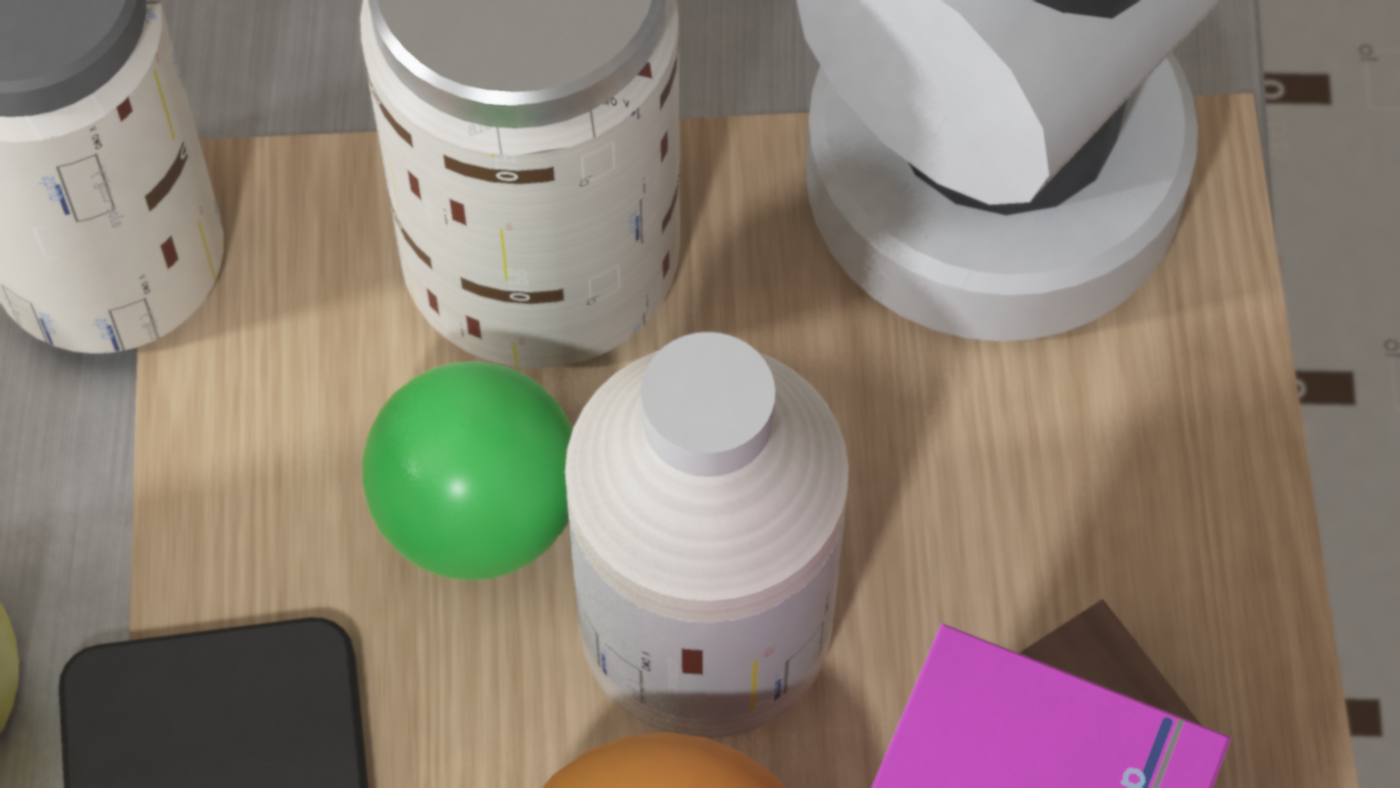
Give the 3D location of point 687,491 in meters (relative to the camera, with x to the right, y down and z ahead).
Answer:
(-0.003, 0.022, 0.708)

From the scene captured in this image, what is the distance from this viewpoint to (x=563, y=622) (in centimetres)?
82.0

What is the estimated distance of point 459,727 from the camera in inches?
31.77

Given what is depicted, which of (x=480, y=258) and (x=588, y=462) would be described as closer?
(x=588, y=462)

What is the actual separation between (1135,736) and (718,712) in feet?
0.586

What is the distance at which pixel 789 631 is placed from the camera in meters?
0.756

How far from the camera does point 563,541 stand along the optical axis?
32.67 inches

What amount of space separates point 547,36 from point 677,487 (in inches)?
4.43

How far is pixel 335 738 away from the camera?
797mm

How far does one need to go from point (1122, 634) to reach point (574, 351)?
16.7cm

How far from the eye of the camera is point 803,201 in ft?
2.872

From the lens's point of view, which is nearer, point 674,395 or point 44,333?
point 674,395

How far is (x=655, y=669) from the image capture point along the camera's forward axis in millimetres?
767

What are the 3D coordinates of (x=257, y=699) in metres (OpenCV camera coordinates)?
(-0.114, 0.078, 0.801)

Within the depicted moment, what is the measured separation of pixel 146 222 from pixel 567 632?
0.499 ft

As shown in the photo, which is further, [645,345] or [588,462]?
[645,345]

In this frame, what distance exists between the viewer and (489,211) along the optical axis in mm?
769

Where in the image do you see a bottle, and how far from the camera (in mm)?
[706, 535], 713 mm
